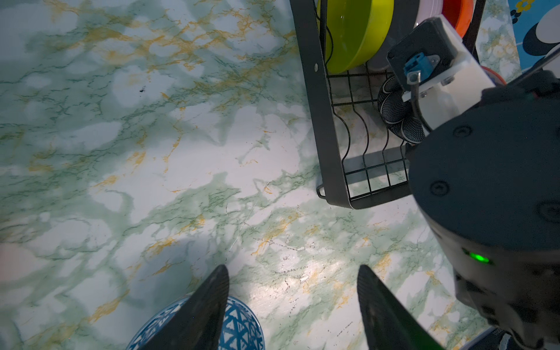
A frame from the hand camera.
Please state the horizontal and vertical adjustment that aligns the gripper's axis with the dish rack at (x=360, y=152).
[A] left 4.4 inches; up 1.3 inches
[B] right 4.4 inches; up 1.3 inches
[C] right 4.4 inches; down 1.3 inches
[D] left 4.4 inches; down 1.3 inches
C
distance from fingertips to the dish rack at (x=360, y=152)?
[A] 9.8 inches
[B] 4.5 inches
A
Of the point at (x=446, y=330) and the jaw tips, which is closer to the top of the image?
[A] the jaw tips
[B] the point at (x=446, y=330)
A
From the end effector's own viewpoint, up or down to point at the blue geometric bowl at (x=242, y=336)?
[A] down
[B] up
A
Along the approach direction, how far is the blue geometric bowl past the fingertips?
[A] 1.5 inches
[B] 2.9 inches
A
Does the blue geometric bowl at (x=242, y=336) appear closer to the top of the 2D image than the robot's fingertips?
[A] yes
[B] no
B
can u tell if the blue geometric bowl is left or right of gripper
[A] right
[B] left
B
